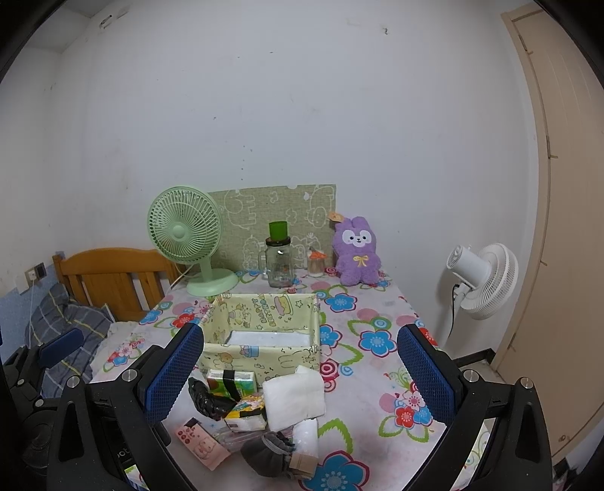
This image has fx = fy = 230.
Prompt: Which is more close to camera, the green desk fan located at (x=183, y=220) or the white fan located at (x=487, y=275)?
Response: The green desk fan sits closer.

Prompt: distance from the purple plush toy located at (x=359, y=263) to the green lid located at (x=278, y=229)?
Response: Around 25.1cm, point to point.

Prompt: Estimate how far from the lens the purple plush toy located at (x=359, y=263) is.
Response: 65.7cm or so.

